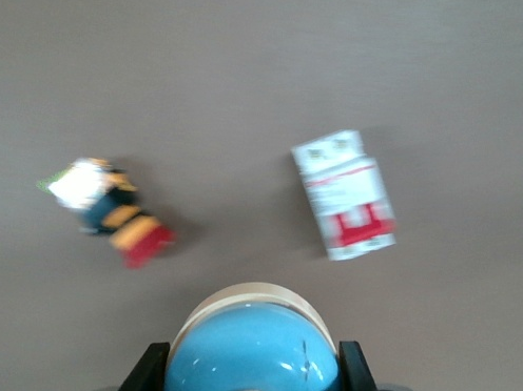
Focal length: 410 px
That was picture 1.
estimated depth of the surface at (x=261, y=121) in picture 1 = 286 mm
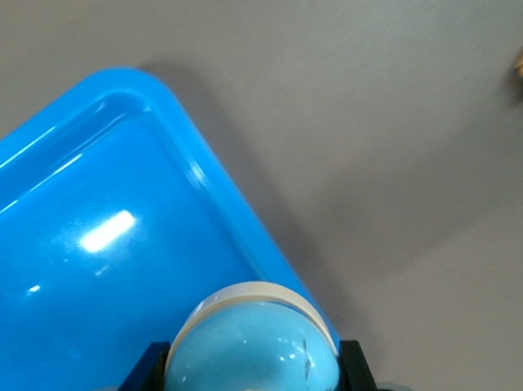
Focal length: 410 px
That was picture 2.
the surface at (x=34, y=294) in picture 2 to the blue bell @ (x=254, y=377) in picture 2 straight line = 221 mm
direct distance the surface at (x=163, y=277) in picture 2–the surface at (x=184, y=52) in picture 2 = 145 mm
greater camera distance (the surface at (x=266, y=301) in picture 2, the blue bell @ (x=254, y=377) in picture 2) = The surface at (x=266, y=301) in picture 2
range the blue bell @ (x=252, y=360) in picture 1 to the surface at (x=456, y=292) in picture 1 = 234 mm
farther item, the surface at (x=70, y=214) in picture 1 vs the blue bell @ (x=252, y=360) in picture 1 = The surface at (x=70, y=214) in picture 1
